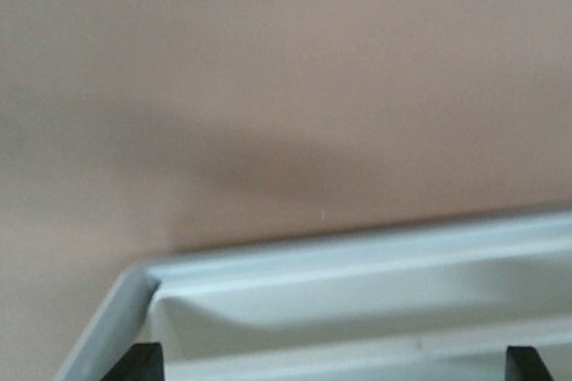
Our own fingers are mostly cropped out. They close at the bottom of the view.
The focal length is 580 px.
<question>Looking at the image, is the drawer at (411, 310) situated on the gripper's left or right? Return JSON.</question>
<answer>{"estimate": "right"}</answer>
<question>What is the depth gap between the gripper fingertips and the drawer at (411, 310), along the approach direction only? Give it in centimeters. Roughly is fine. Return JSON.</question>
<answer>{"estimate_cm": 14}</answer>
